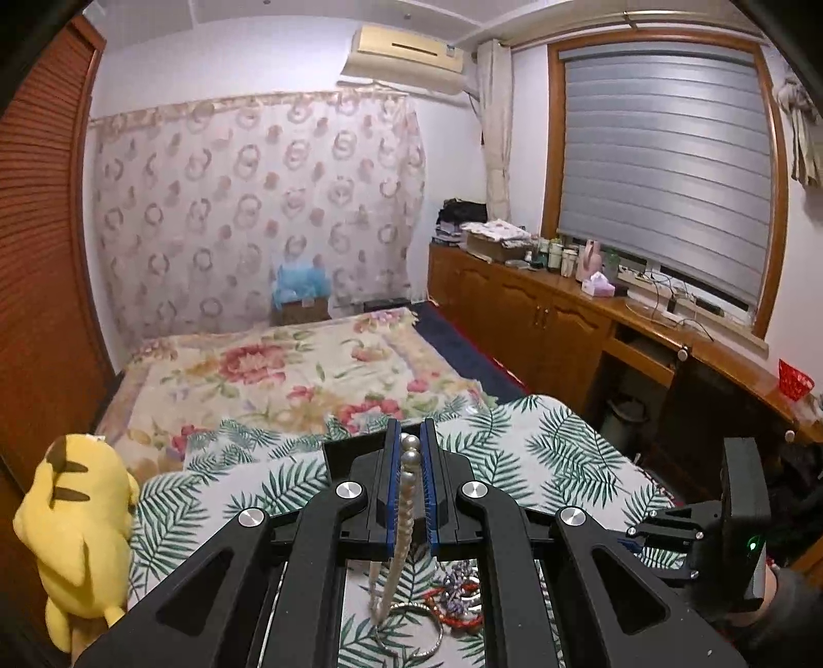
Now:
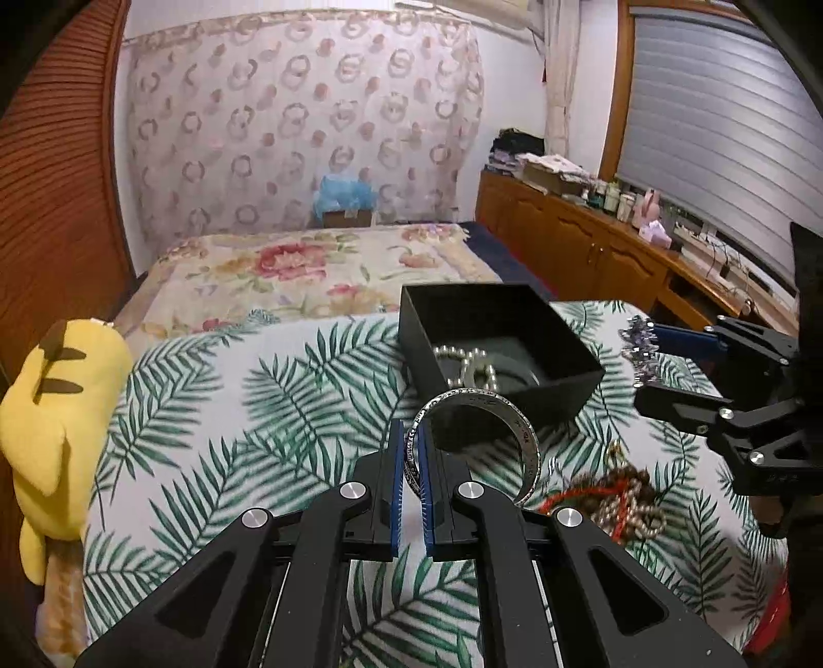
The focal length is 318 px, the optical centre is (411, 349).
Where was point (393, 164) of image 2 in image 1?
[344, 248]
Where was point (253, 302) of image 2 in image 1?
[223, 409]
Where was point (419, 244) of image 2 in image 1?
[370, 335]
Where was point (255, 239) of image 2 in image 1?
[219, 339]
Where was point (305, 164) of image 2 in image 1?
[261, 255]
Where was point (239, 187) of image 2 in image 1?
[202, 280]
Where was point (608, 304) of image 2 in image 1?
[519, 404]
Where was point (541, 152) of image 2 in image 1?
[484, 218]
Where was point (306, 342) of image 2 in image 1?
[262, 482]
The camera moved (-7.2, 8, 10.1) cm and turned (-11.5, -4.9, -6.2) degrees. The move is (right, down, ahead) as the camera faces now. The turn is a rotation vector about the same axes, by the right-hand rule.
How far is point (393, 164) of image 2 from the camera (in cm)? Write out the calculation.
Same point in image 1: (344, 248)
Lens distortion: too large to triangulate
Depth by eye ≈ 180.2 cm
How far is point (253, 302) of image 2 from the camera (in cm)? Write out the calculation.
Same point in image 1: (223, 409)
Lens distortion: too large to triangulate
Depth by eye ≈ 81.1 cm
